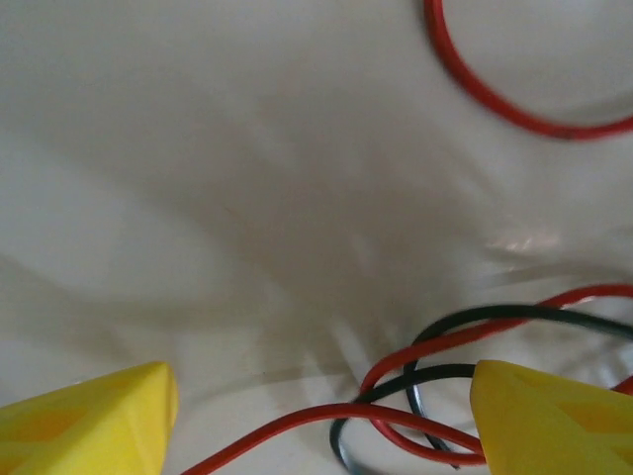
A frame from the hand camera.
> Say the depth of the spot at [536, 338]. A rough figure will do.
10cm
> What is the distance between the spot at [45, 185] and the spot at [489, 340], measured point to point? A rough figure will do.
11cm
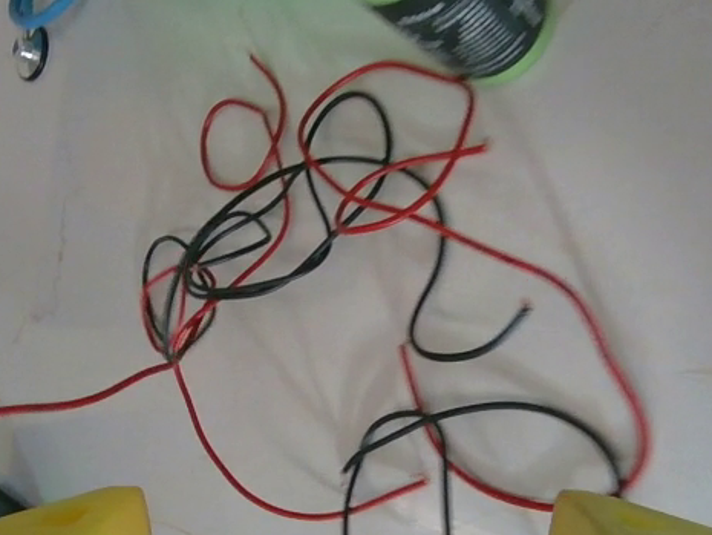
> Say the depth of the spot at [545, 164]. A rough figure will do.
25cm
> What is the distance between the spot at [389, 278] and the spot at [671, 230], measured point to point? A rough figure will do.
12cm
